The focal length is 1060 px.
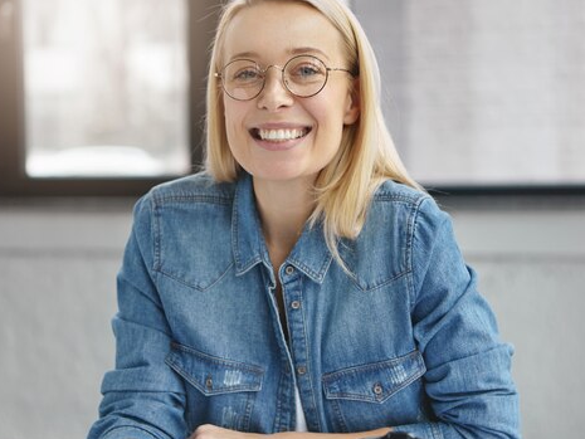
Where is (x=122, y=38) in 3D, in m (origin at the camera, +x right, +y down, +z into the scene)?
(-0.61, -0.65, 3.80)

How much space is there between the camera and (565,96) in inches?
137

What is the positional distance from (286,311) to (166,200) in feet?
0.89

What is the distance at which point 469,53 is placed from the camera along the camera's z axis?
3509 mm

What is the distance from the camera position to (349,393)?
1547 mm

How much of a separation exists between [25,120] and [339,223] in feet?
8.42

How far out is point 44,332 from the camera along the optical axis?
3.77 meters

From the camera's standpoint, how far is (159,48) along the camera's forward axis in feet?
12.4

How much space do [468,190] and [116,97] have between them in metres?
1.31

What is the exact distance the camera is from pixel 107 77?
12.6 ft

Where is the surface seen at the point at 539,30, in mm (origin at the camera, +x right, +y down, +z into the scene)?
(798, -611, 3462)

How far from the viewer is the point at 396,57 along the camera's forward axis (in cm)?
354

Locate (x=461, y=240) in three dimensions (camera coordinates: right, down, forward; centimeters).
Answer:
(55, 7, 349)

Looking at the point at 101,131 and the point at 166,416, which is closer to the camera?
the point at 166,416

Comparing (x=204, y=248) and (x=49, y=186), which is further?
(x=49, y=186)

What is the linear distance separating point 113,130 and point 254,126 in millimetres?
2388

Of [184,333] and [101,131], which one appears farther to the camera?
[101,131]

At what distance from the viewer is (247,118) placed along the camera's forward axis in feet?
5.06

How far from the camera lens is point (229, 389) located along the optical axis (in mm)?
1562

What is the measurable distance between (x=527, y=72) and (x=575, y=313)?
31.4 inches

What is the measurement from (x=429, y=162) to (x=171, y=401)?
7.07 feet
